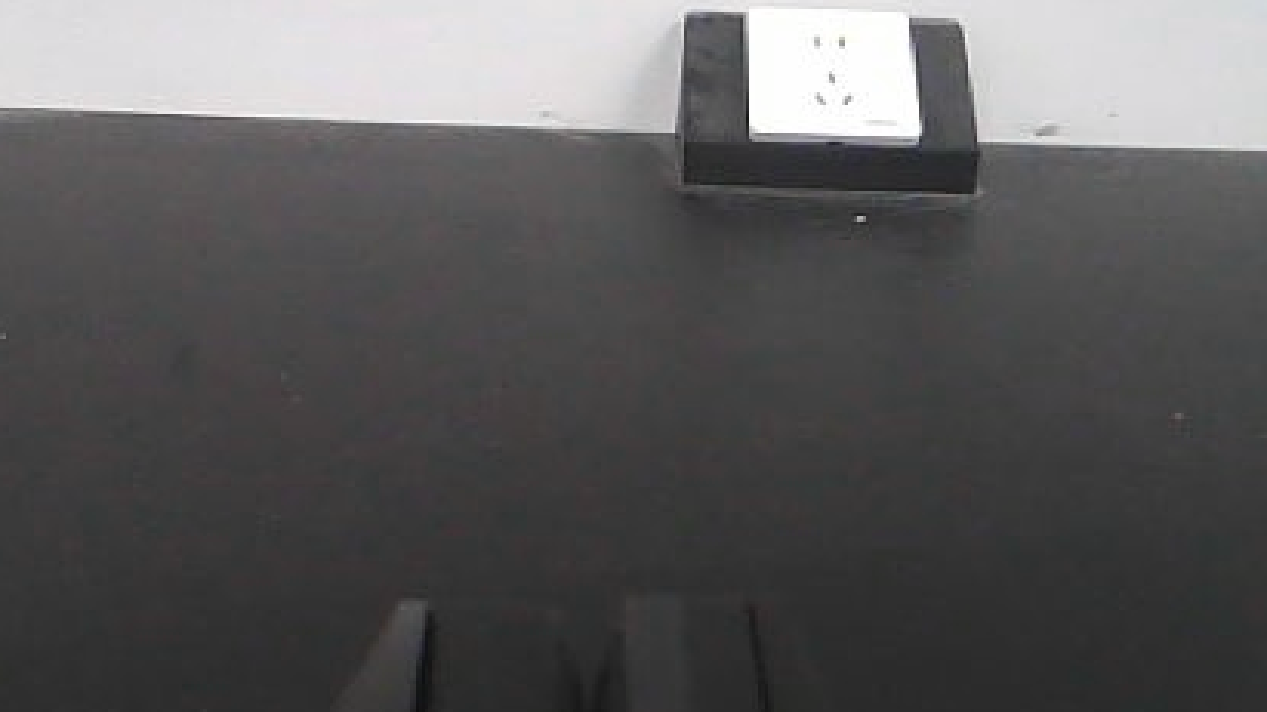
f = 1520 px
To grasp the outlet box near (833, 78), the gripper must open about 0.086 m.
